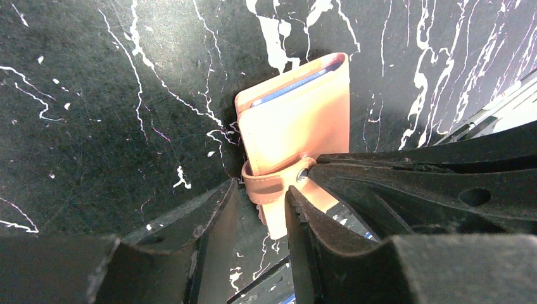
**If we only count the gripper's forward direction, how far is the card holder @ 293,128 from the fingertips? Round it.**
2 cm

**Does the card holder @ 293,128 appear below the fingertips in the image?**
no

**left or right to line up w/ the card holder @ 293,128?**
right

